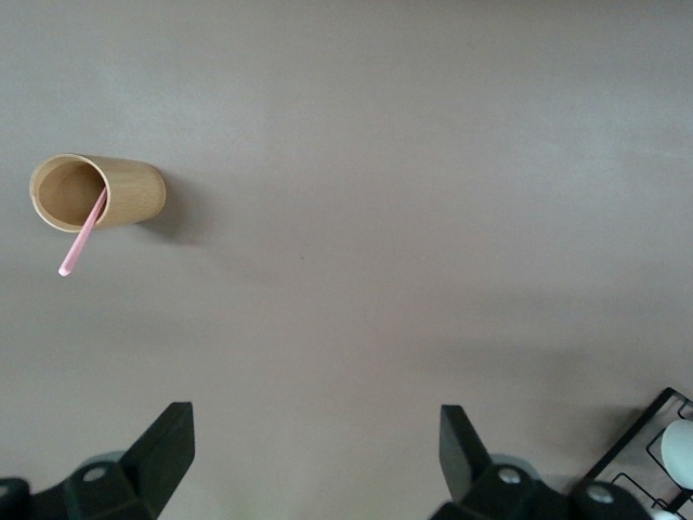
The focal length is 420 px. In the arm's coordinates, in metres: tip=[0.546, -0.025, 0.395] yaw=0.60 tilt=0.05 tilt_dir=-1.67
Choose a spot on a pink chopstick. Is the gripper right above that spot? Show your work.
Pink chopstick: at (73, 255)
Spot straight below the gripper: (347, 261)
Gap right in the picture ≈ -0.243 m
Gap up in the picture ≈ 0.035 m
Picture right, in the arm's axes = (cos(yaw), sin(yaw)) = (cos(0.60), sin(0.60)) = (0.825, 0.565)
Picture up, in the arm's axes = (-sin(yaw), cos(yaw)) = (-0.565, 0.825)
Move = gap right × picture right + gap up × picture up = -0.243 × (0.825, 0.565) + 0.035 × (-0.565, 0.825) = (-0.220, -0.108) m
Target = tip + move = (0.546, -0.025) + (-0.220, -0.108) = (0.326, -0.133) m
Length of the move = √((-0.220)² + (-0.108)²) = 0.245 m
Lined up (within 0.02 m)? 0.245 ≥ 0.02, so no
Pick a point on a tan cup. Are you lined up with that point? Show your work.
Tan cup: at (66, 186)
Spot straight below the gripper: (347, 261)
Gap right in the picture ≈ -0.309 m
Gap up in the picture ≈ 0.099 m
Picture right, in the arm's axes = (cos(yaw), sin(yaw)) = (cos(0.60), sin(0.60)) = (0.825, 0.565)
Picture up, in the arm's axes = (-sin(yaw), cos(yaw)) = (-0.565, 0.825)
Move = gap right × picture right + gap up × picture up = -0.309 × (0.825, 0.565) + 0.099 × (-0.565, 0.825) = (-0.311, -0.093) m
Target = tip + move = (0.546, -0.025) + (-0.311, -0.093) = (0.235, -0.118) m
Length of the move = √((-0.311)² + (-0.093)²) = 0.325 m
Lined up (within 0.02 m)? 0.325 ≥ 0.02, so no
